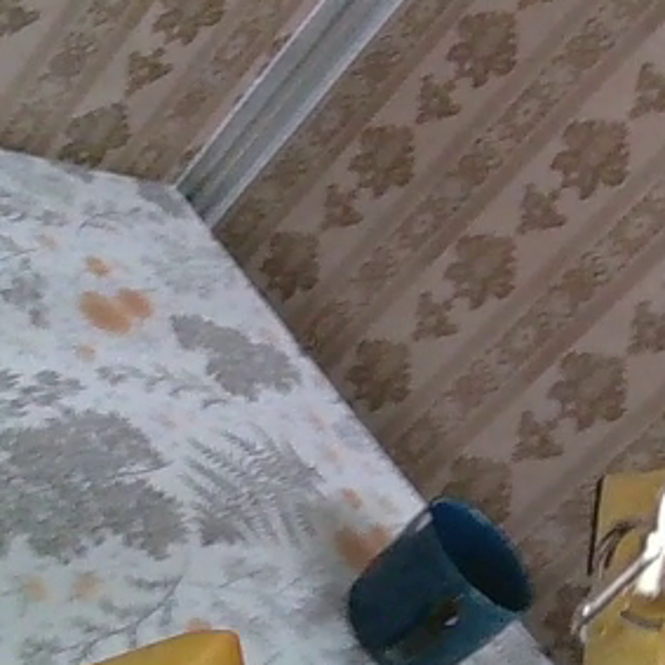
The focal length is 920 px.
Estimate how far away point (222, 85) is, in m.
0.828
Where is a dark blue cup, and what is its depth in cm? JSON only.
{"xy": [445, 586], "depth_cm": 52.6}
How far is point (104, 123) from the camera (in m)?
0.766
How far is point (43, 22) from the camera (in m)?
0.647
